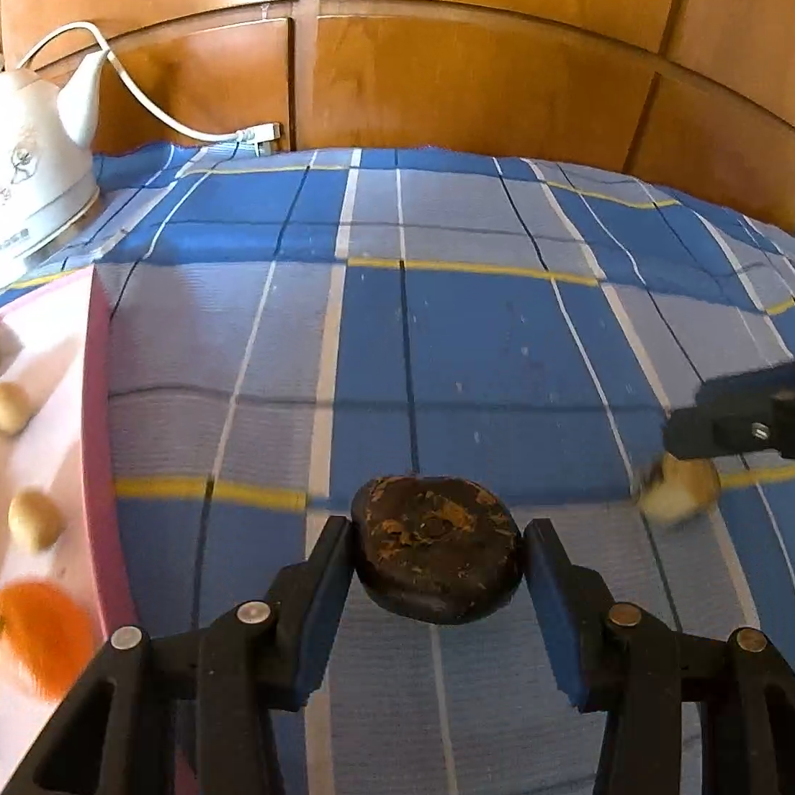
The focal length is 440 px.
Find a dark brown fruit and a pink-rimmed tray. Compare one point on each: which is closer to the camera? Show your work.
Dark brown fruit: pixel (438, 544), depth ≈ 10.5 cm
Pink-rimmed tray: pixel (74, 460), depth ≈ 14.2 cm
Comparison: 10.5 < 14.2
Closer: dark brown fruit
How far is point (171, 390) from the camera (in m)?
0.174
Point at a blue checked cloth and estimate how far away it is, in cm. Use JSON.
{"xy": [326, 320], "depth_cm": 21.8}
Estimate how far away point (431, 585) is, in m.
0.097
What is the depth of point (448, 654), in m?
0.127
